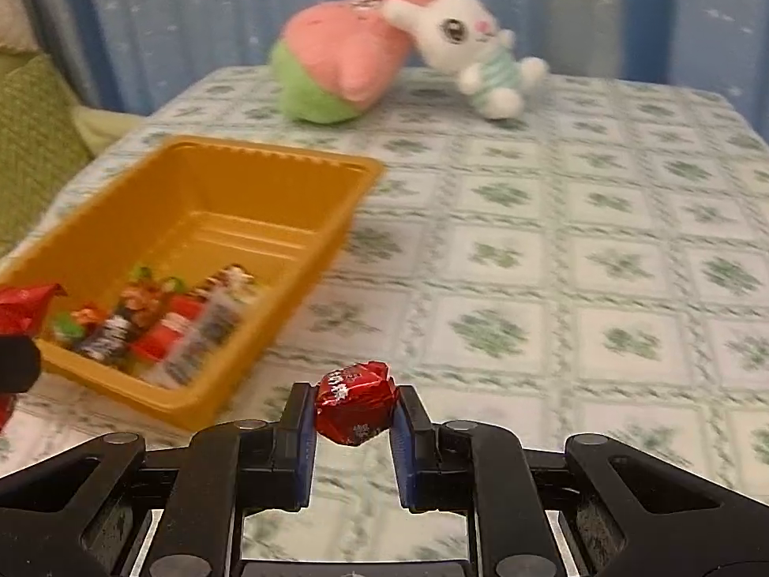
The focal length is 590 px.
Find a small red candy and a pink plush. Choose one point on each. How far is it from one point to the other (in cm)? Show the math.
Small red candy: at (355, 397), depth ≈ 13.0 cm
Pink plush: at (343, 45), depth ≈ 60.8 cm
Difference across the image ≈ 26.1 cm
Depth difference = 60.8 - 13.0 = 47.8 cm
Distance = √(difference across the image² + depth difference²) = √(26.1² + 47.8²) = 54.5 cm
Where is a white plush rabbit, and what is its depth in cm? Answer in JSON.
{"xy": [461, 41], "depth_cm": 61.4}
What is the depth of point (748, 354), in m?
0.34
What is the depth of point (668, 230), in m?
0.46
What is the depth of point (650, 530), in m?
0.06
